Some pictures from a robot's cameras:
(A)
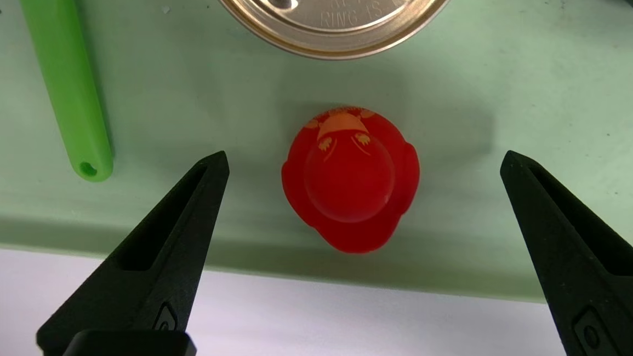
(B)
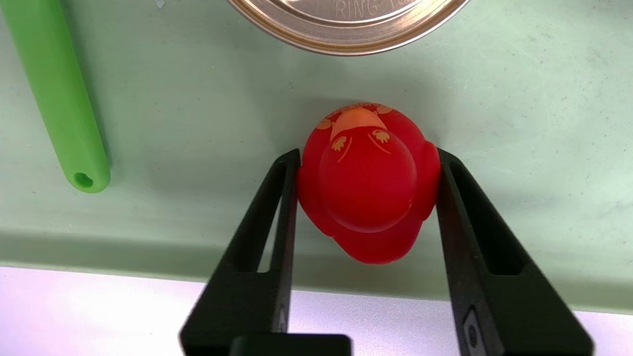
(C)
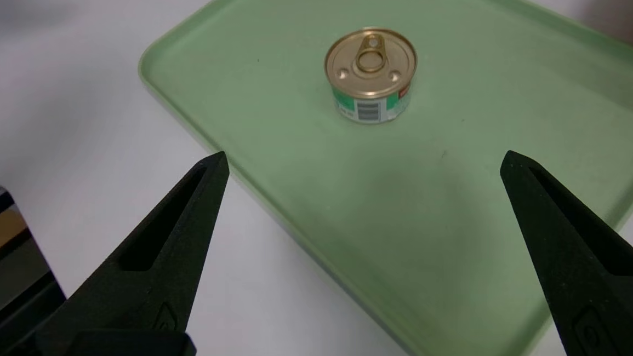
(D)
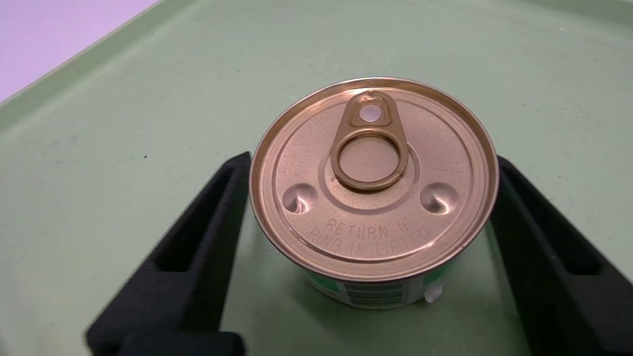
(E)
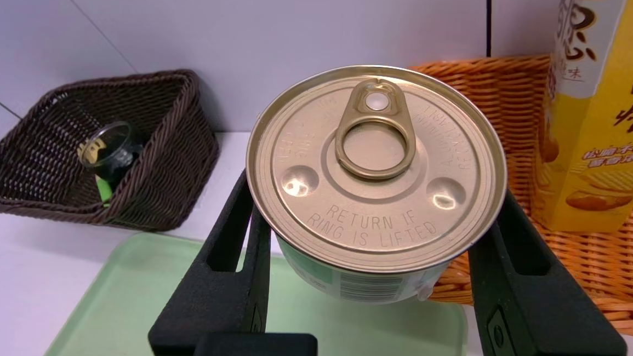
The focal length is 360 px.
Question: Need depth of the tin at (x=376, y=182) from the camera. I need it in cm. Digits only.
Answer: 9.5

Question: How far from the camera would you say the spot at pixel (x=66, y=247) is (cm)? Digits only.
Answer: 47.3

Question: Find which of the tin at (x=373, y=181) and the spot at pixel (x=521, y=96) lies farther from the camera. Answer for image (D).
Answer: spot at pixel (x=521, y=96)

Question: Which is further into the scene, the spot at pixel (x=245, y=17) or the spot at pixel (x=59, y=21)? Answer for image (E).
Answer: spot at pixel (x=59, y=21)

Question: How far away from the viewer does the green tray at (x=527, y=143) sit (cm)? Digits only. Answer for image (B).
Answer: 11.7

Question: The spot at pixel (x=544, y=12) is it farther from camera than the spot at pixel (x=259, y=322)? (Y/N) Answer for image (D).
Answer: Y.

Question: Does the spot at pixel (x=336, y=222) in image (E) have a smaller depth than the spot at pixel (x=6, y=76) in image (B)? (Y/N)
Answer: Y.

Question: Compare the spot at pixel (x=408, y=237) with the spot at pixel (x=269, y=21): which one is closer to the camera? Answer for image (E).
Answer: spot at pixel (x=408, y=237)

